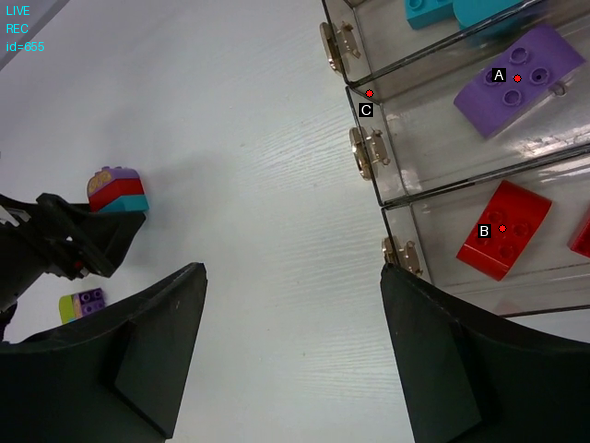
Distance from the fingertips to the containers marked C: 6.3 inches.
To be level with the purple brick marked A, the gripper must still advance 4.3 inches.
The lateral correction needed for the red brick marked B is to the right.
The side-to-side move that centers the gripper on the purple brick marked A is 4.9 inches to the right.
